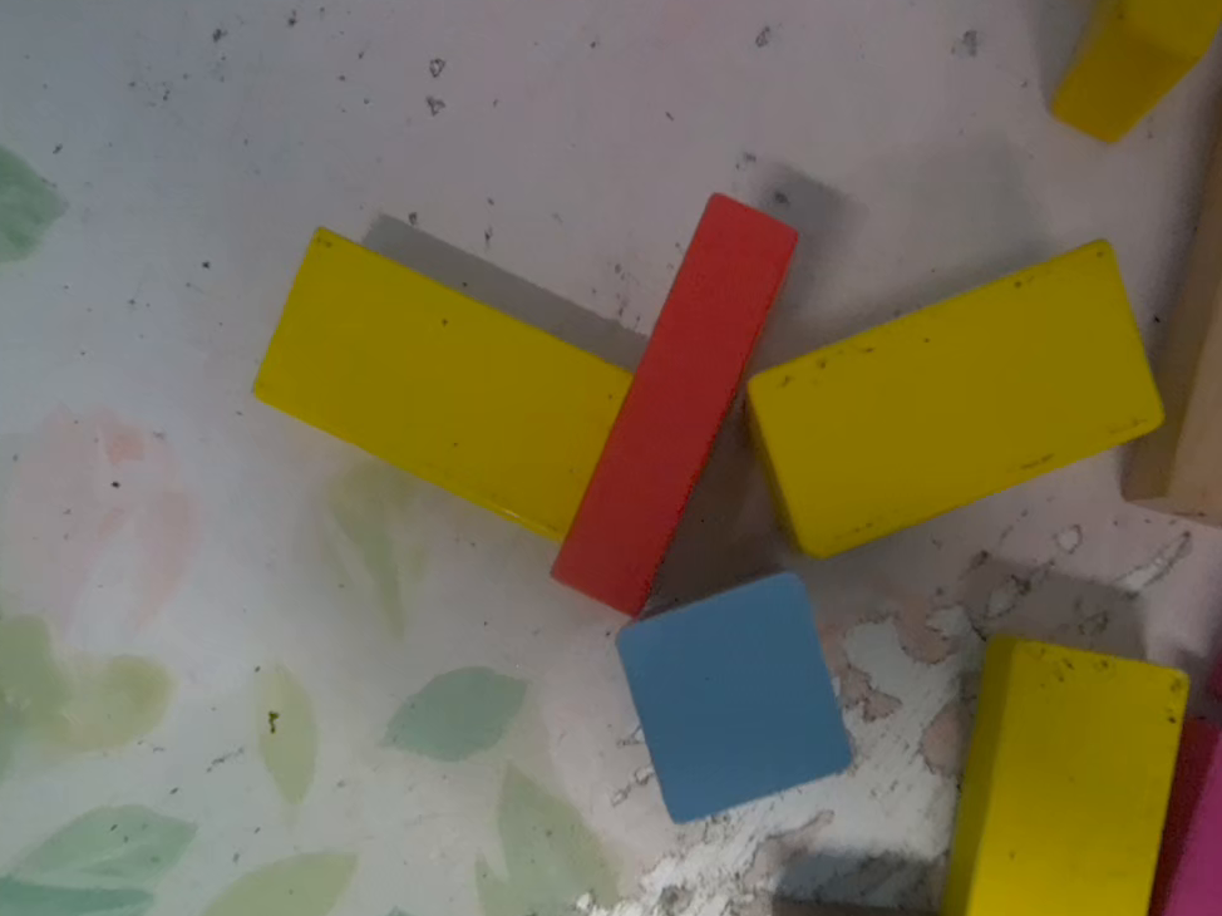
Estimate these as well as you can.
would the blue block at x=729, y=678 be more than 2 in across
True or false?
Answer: false
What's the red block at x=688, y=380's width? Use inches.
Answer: approx. 0.6 in
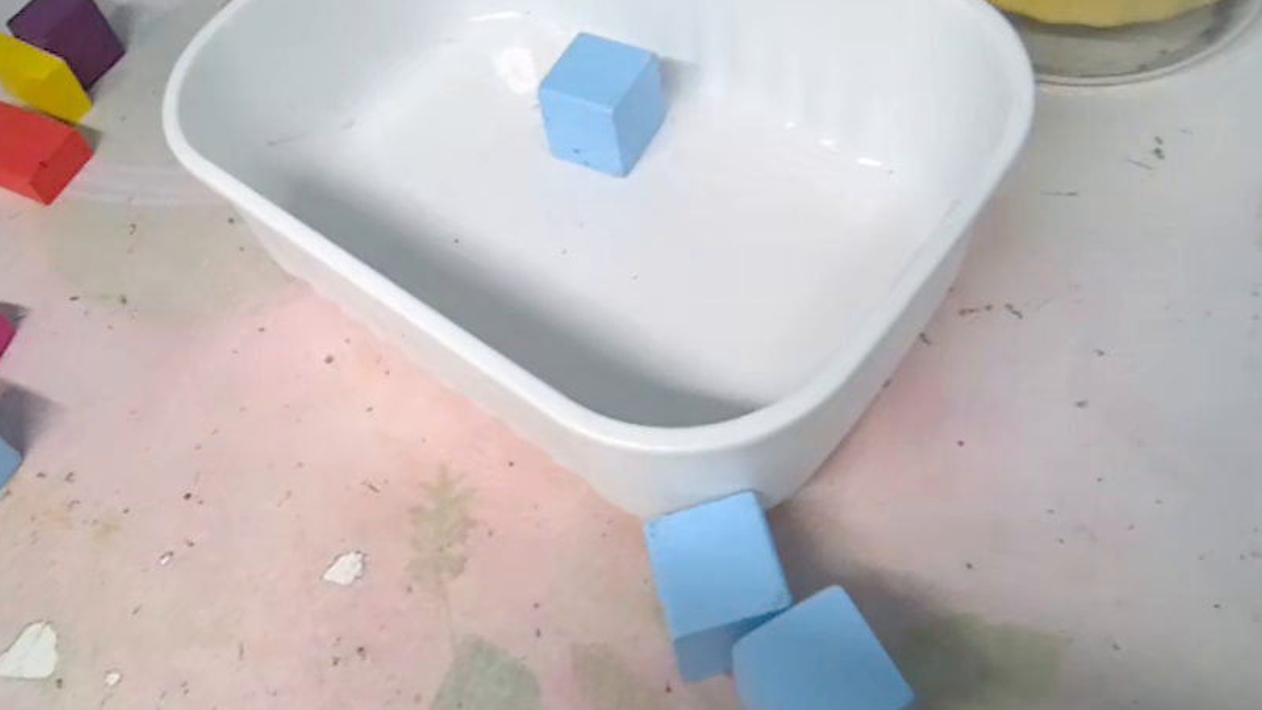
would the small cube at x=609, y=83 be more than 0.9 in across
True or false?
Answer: true
